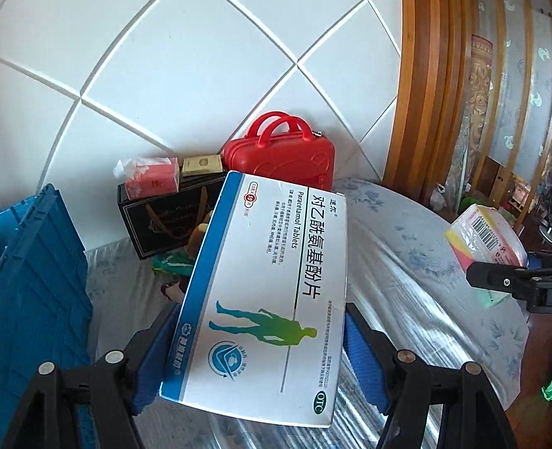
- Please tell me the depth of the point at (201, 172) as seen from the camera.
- The camera is 59.0 centimeters from the point at (201, 172).
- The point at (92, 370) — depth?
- About 5.5 centimeters.
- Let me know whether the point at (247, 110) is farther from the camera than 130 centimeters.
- No
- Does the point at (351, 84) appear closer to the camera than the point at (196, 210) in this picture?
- No
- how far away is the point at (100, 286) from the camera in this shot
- Roughly 51.7 centimeters from the viewpoint.
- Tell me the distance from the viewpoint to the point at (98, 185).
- 56.0 centimeters from the camera.
